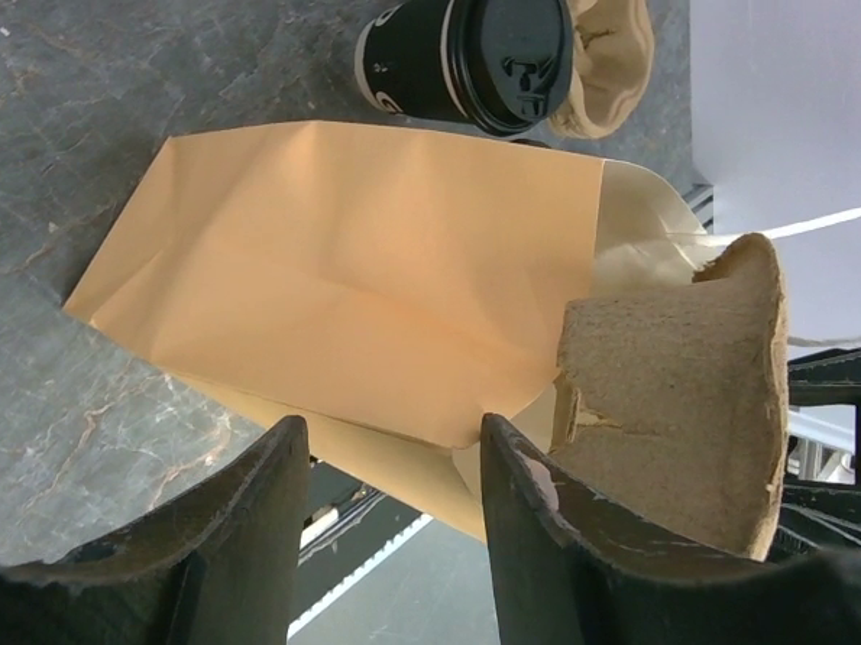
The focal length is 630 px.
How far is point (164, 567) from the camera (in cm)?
6.2
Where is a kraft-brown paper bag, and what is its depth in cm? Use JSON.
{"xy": [340, 271], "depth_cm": 20.0}
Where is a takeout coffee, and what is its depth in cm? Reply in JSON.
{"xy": [463, 61], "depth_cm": 31.8}
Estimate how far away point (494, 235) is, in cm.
18.8
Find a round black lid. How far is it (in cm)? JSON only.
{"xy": [518, 29], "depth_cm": 32.9}
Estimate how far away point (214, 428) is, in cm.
40.3
